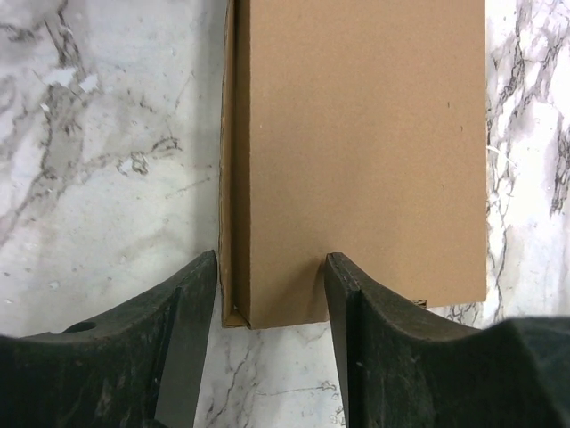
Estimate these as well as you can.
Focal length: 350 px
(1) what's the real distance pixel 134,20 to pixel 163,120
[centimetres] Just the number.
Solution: 4.6
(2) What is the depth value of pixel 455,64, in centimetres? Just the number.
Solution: 17.5
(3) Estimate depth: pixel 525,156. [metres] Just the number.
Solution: 0.240
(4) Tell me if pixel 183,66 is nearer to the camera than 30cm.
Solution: yes
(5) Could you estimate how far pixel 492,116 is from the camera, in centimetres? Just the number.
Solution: 22.9
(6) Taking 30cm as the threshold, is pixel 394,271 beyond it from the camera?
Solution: no
